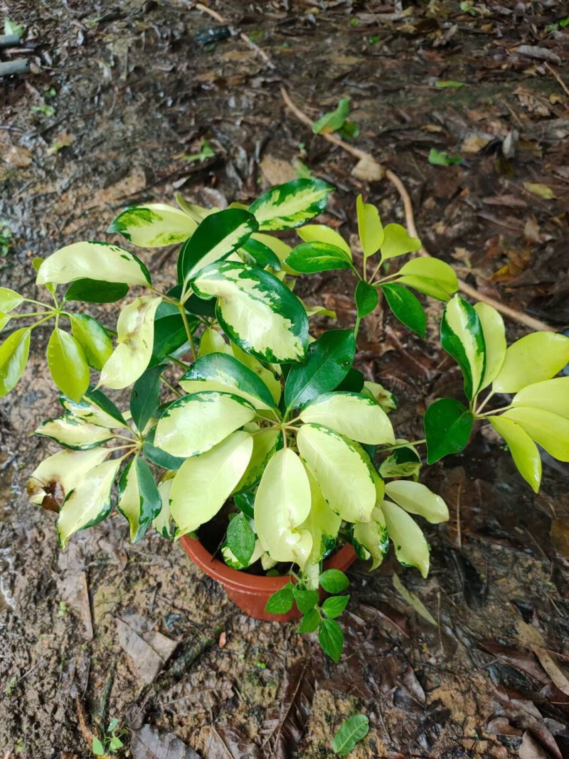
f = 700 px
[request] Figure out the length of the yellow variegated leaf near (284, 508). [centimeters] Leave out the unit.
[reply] 9.5
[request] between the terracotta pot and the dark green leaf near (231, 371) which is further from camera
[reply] terracotta pot
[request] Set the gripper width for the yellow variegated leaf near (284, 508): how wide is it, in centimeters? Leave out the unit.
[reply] 4.7
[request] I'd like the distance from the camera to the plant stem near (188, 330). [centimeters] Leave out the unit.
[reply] 66.9
